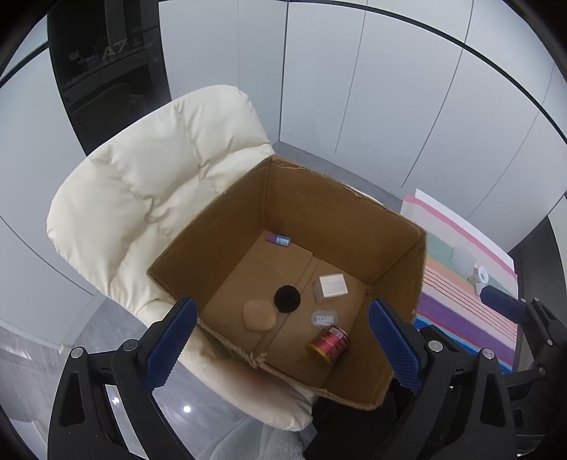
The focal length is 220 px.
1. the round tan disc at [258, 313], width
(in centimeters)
6.3cm
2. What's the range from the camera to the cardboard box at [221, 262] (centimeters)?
The camera is 39.5cm from the cardboard box at [221, 262].
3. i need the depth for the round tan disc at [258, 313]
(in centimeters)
Roughly 39.3cm.
